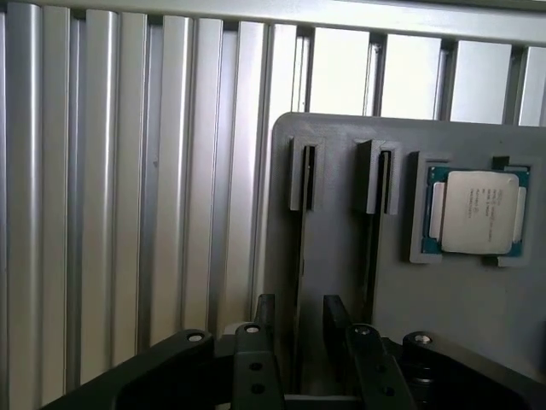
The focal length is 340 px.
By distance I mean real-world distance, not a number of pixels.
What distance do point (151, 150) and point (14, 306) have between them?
0.12 m

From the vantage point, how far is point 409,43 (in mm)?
182

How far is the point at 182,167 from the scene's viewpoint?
0.18 meters

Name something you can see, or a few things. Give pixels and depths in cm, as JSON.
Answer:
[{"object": "processor chip", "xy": [478, 209], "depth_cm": 16.9}, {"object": "grey holder", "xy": [461, 308], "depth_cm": 18.7}, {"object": "ram", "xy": [300, 248], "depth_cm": 16.8}]

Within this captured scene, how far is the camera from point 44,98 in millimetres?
180

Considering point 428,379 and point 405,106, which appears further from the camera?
point 405,106

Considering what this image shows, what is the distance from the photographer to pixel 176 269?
7.43 inches

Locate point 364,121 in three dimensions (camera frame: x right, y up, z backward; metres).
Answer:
(0.049, 0.046, -0.178)

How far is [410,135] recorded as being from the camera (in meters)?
0.18

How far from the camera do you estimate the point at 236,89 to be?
18.3 cm

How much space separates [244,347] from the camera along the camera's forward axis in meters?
0.10

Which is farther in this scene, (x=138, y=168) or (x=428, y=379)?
(x=138, y=168)

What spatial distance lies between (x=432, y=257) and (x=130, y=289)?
16.5cm

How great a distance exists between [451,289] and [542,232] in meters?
0.06

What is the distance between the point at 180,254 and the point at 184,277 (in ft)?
0.04

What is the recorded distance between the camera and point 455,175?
16.7 cm

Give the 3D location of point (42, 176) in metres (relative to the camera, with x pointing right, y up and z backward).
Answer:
(-0.127, 0.018, -0.183)
